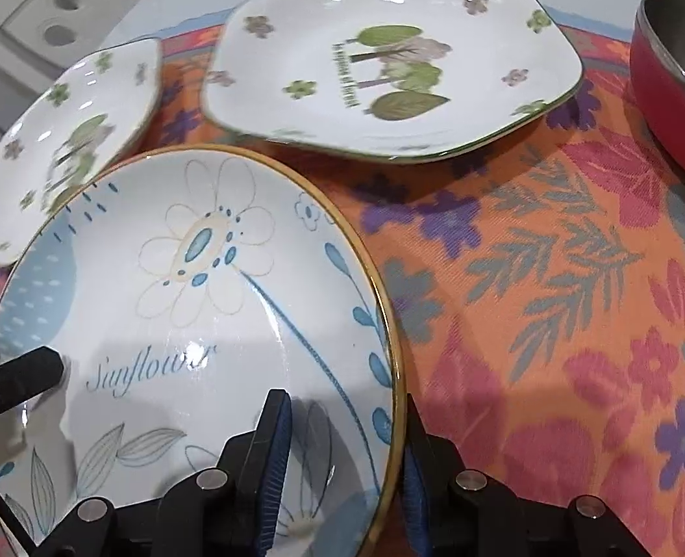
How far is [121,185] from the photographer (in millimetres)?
152

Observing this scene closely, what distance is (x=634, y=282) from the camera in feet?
0.419

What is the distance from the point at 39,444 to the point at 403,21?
298 mm

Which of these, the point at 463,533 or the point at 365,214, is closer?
the point at 463,533

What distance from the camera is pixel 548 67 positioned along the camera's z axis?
0.510 feet

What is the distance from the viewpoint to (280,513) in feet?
0.341

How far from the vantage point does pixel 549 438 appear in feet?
0.375

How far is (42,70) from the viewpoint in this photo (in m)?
0.337

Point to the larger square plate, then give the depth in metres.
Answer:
(394,56), 0.192 metres

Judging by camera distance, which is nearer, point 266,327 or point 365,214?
point 266,327

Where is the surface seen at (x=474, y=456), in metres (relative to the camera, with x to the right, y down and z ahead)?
(0.044, 0.058, 0.117)

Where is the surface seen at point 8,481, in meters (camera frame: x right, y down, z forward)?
(-0.153, 0.090, 0.117)

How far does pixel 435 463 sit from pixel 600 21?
0.986ft

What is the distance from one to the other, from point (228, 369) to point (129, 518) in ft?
0.232

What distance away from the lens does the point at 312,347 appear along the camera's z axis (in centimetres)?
12.0

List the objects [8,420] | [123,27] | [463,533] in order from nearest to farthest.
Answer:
[463,533] < [8,420] < [123,27]

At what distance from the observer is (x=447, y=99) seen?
171 mm

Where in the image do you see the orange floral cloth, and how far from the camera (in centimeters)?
[556, 361], 12.4 centimeters

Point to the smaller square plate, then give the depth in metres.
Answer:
(69, 147), 0.230 metres

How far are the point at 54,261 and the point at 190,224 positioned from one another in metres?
0.075
